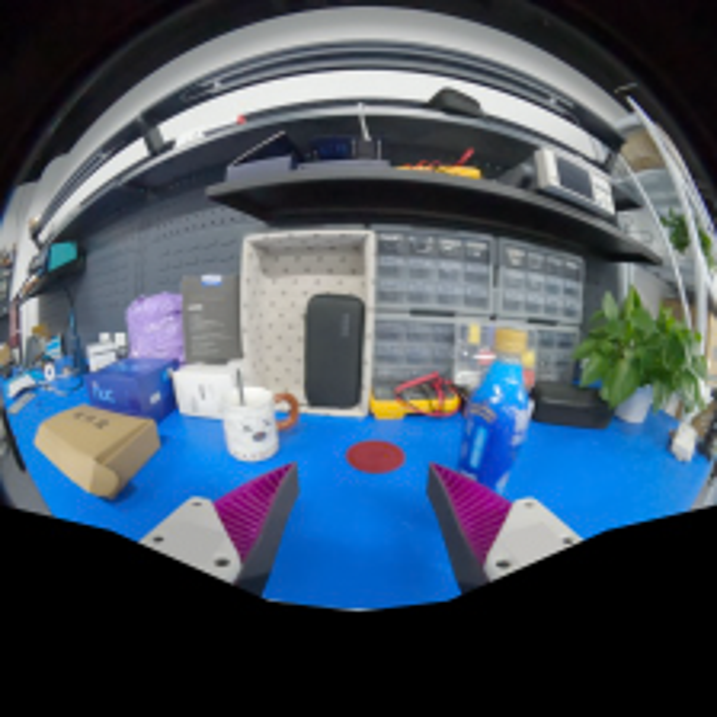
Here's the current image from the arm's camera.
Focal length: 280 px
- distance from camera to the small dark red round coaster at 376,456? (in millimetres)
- 404mm or so.
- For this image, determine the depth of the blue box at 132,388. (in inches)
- Maybe 15.0in.
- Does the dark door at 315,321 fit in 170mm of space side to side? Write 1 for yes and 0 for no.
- 1
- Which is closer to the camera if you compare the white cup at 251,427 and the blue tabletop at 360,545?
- The blue tabletop, by the look of it.
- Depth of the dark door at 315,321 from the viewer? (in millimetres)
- It's 500mm away.
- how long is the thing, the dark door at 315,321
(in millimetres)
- Looks like 208mm.
